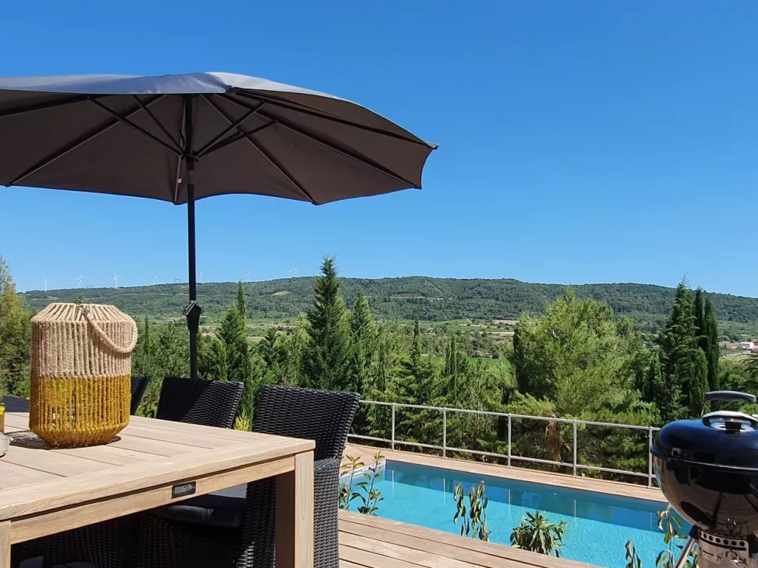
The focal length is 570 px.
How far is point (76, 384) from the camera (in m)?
1.204
